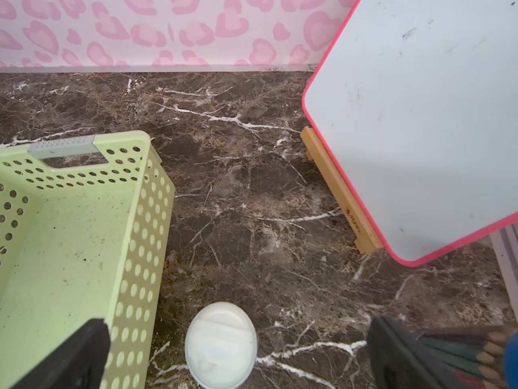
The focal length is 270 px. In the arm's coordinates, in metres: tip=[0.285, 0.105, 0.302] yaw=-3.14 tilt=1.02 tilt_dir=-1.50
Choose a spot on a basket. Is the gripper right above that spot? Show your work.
Basket: at (44, 254)
Where the gripper would land: (255, 349)
Gap right in the image ~ -0.244 m
Gap up in the image ~ 0.086 m
Image right, in the arm's axes = (cos(yaw), sin(yaw)) = (cos(-3.14), sin(-3.14)) = (-1.000, -0.002)
Image up, in the arm's axes = (-sin(yaw), cos(yaw)) = (0.002, -1.000)
Move = gap right * image right + gap up * image up = -0.244 * (-1.000, -0.002) + 0.086 * (0.002, -1.000) = (0.244, -0.086) m
New position = tip + move = (0.285, 0.105) + (0.244, -0.086) = (0.529, 0.019) m
Distance to move = sqrt(0.244**2 + (-0.086)**2) = 0.259 m
Lined up (within 0.02 m)? 0.259 >= 0.02, so no
